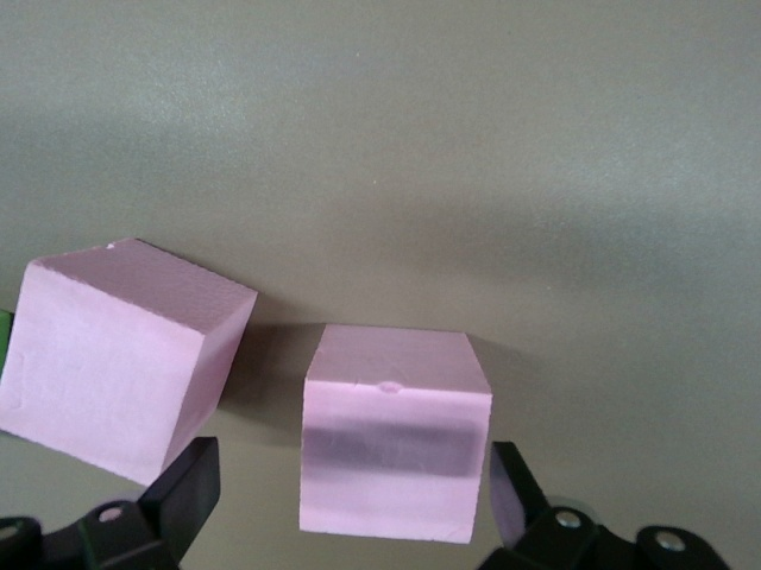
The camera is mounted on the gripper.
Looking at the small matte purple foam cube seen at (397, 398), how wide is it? Around 61 mm across.
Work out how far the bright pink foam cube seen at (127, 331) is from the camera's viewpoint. 145 mm.
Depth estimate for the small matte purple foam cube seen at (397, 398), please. Looks like 149 mm.
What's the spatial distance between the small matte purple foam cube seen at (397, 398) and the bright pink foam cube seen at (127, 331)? Around 89 mm.
